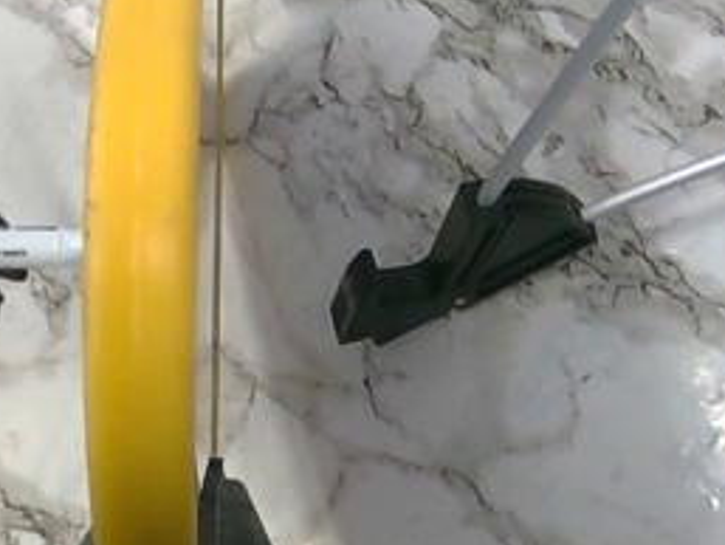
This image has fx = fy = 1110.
### Tell me the distance from the viewpoint to the spot at [266, 196].
A) 0.370 metres
B) 0.206 metres
A) 0.370 metres

### Say the depth of the spot at [664, 94].
A) 0.326 metres
B) 0.188 metres
A) 0.326 metres

### Find the distance between the spot at [249, 269] and the camera.
A) 0.190 metres
B) 0.360 metres
B) 0.360 metres

### Would you say the spot at [331, 170] lies more than 0.2 metres from where the camera is?
A) Yes
B) No
A) Yes

### Find the depth of the spot at [717, 66].
A) 0.323 metres
B) 0.658 metres
A) 0.323 metres

### Distance of the spot at [433, 360] from camera < 0.1 metres?
A) No
B) Yes
A) No

### Can you estimate how far the spot at [433, 360] is from the spot at [582, 148]?
A) 0.074 metres
B) 0.037 metres
A) 0.074 metres

